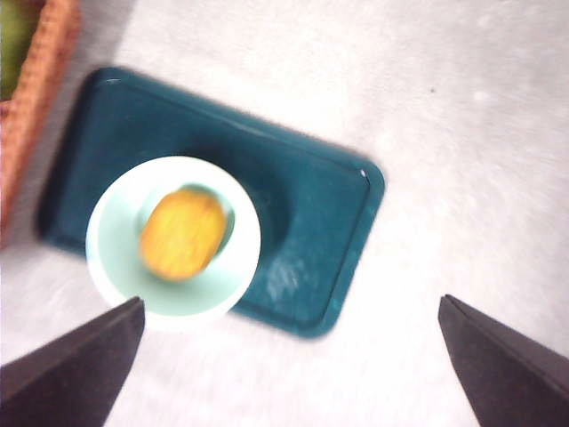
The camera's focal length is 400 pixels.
1. For my lab report, what is the width of the orange-brown fruit? (Unit: metres) Just the number.
0.057
2. Please report the distance between the lens and the mint-green bowl. (Unit: metres) Just the number.
0.298
3. What's the distance to the dark flat plate from the camera position? (Unit: metres) Just the number.
0.338
